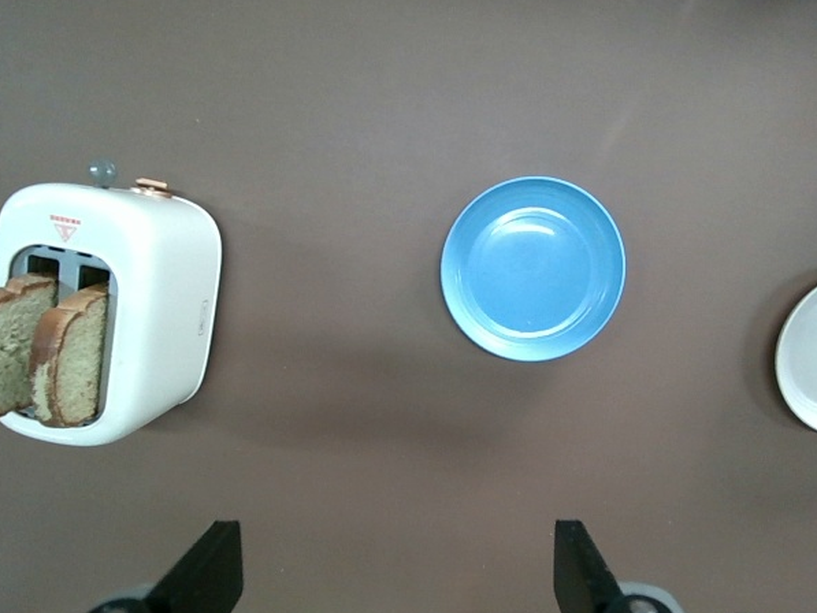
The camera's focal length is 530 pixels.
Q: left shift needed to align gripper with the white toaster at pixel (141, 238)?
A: Yes.
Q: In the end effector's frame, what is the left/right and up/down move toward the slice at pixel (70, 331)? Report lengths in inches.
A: 10.4 in to the left, 1.6 in up.
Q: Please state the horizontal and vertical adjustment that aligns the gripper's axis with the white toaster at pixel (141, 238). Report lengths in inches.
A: 9.2 in to the left, 4.5 in up.
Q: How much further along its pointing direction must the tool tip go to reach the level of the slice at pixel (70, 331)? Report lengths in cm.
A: 23.8 cm.
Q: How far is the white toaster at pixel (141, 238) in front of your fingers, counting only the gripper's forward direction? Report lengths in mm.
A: 284 mm.
